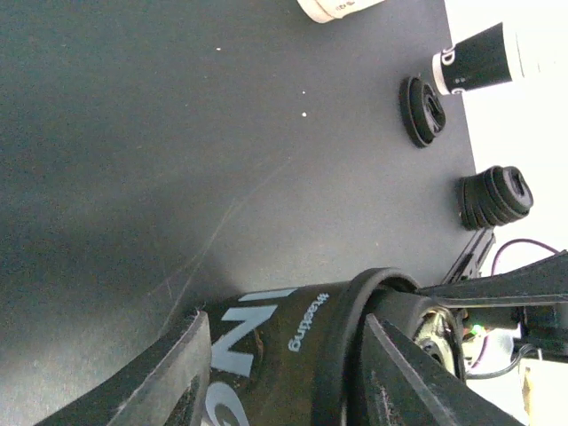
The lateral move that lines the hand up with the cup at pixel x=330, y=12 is 1.2 in to the right.
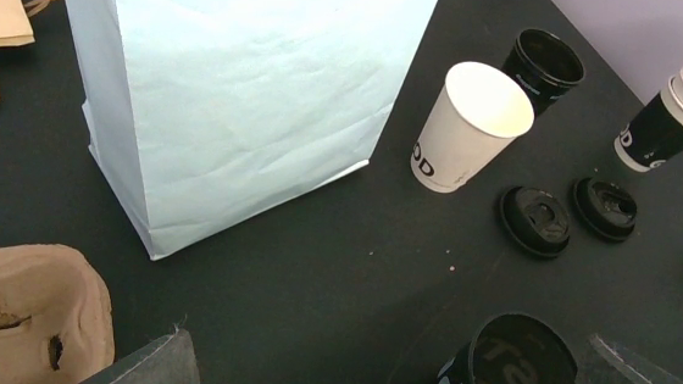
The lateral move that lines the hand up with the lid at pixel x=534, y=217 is 5.8 in to the right.
